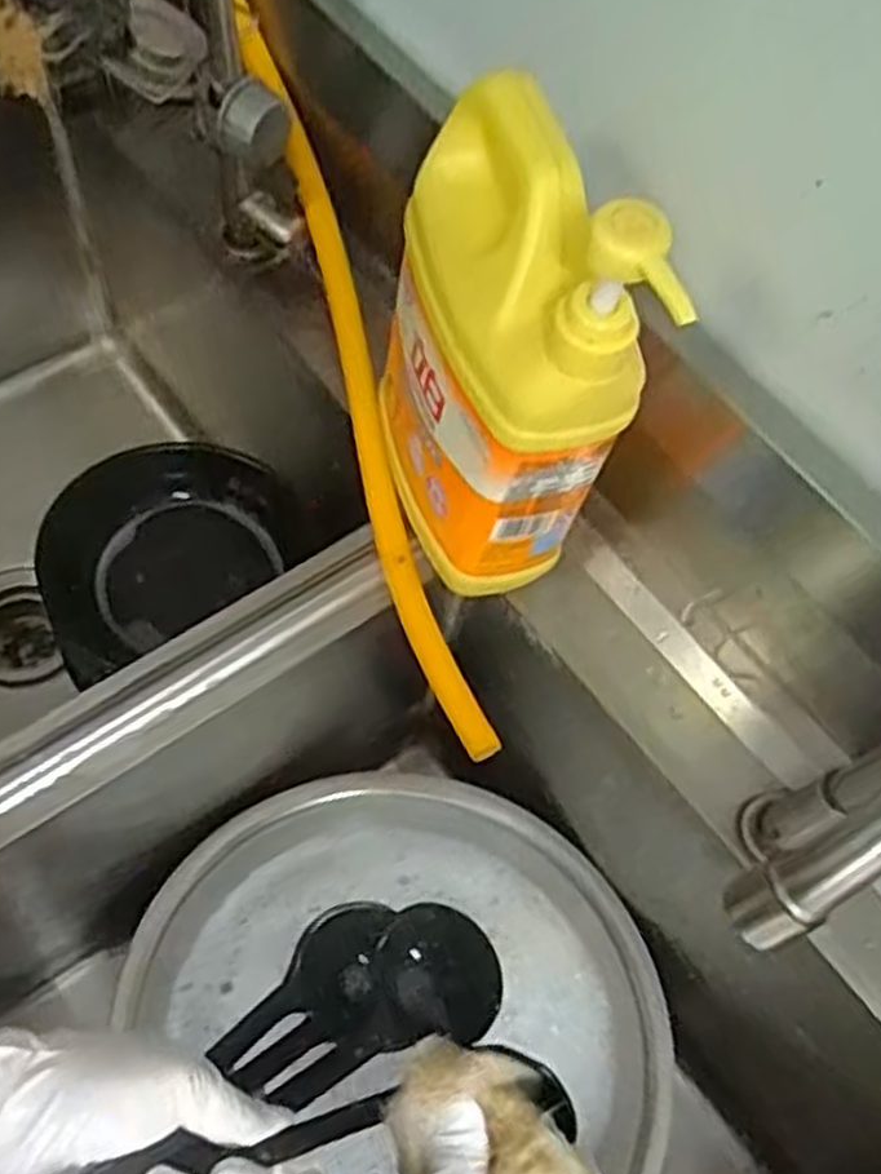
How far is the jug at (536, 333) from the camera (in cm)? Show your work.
Opposite edges: (659, 207), (444, 585)
True size ≈ 20.6 cm
Apparent size = √((659 − 444)² + (585 − 207)²) = 435 px
Focal length ≈ 980 px
Depth = focal length × true size / apparent size = 980 × 20.6 / 435 = 46.4 cm
